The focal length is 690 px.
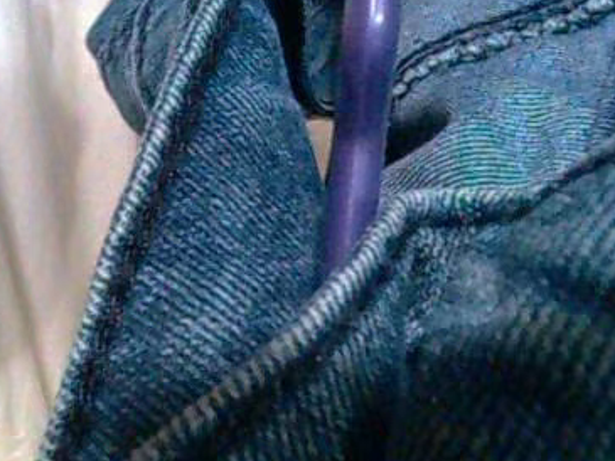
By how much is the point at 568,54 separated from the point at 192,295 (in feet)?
0.221

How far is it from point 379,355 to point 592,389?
2.0 cm

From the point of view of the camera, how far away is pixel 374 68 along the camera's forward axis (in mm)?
98

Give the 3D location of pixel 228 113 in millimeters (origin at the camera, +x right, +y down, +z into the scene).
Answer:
(-9, -13, 76)

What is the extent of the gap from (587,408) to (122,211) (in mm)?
48

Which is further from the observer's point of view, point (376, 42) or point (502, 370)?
point (376, 42)

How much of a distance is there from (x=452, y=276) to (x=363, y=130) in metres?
0.030

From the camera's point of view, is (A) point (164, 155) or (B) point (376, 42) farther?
(B) point (376, 42)

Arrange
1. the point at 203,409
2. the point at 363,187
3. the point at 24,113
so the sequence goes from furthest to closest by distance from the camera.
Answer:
the point at 24,113, the point at 363,187, the point at 203,409

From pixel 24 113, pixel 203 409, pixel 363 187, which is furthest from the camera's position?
pixel 24 113

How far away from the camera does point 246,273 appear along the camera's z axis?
0.072 m

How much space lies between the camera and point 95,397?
0.223 feet

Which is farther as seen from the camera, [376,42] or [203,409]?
[376,42]

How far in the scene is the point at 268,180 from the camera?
0.078 m

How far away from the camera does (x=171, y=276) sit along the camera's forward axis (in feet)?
0.225

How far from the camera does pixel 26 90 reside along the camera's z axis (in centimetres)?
45.1

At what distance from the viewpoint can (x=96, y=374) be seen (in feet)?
0.221

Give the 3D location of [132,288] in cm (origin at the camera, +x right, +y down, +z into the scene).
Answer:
(-1.8, 0.6, 6.8)

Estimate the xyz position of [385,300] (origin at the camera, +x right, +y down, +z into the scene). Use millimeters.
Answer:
(8, 7, 71)

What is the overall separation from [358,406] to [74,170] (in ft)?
1.697

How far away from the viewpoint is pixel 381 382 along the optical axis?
72 millimetres

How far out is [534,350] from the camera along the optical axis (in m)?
0.067
